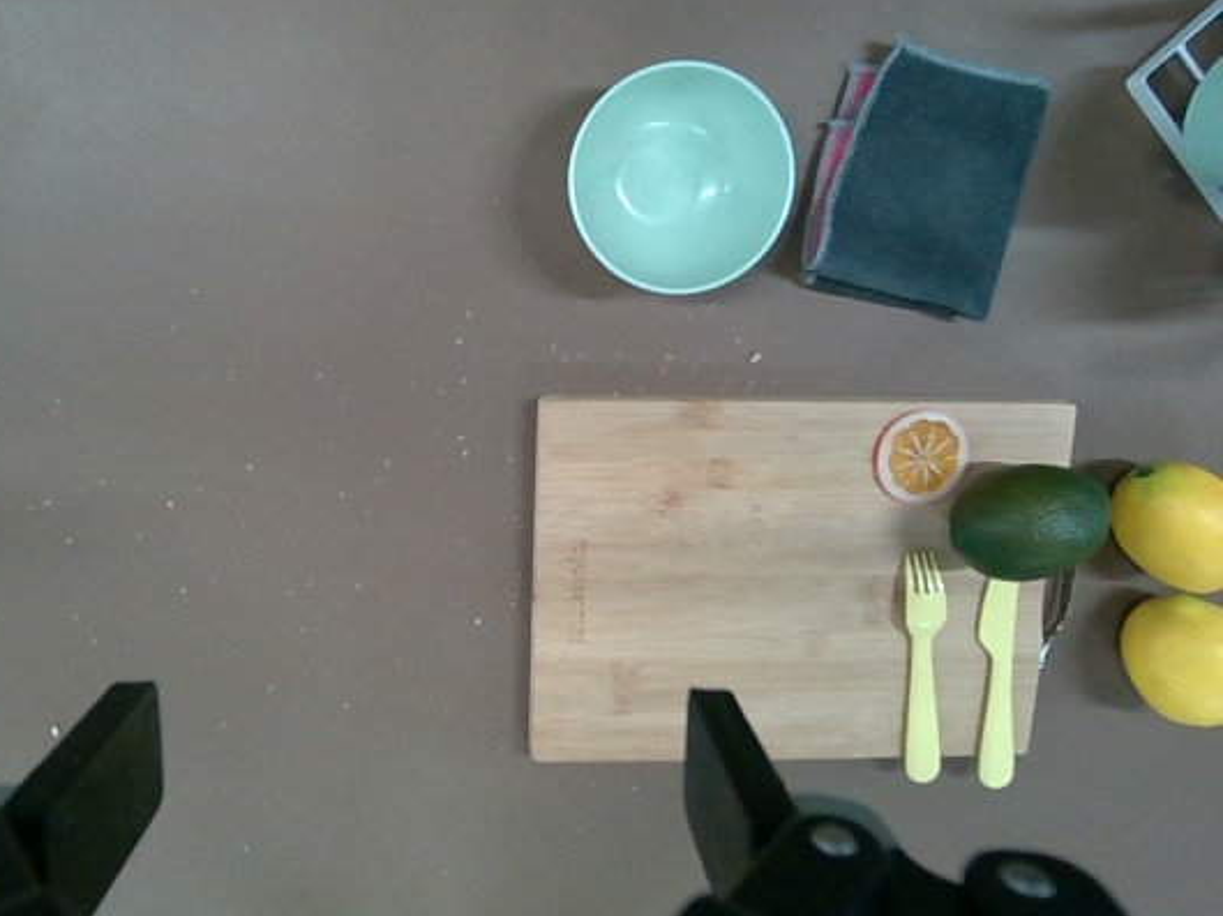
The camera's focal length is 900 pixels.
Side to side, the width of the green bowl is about 12 centimeters.
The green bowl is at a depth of 50 centimeters.
